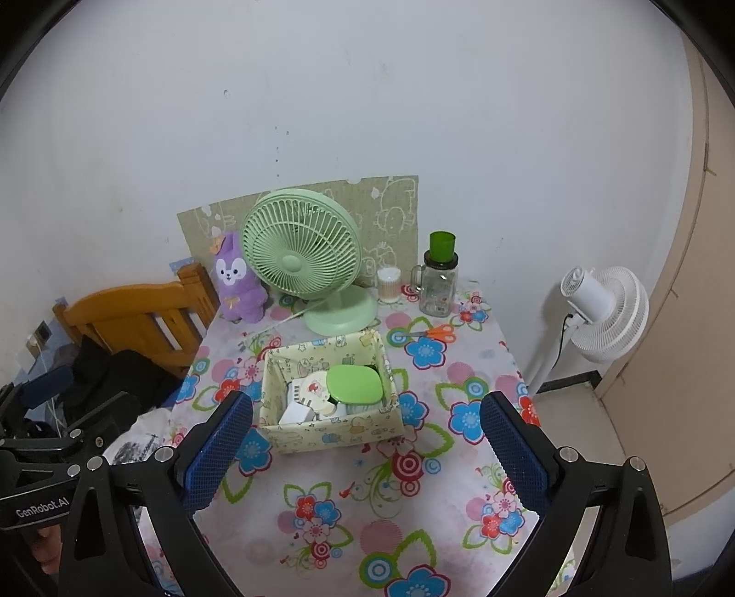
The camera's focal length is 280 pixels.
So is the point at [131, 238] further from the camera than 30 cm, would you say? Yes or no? yes
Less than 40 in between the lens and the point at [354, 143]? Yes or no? yes
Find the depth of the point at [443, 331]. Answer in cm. 59.4
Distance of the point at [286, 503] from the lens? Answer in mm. 347
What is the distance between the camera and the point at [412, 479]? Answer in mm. 367
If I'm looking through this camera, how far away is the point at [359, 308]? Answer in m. 0.645
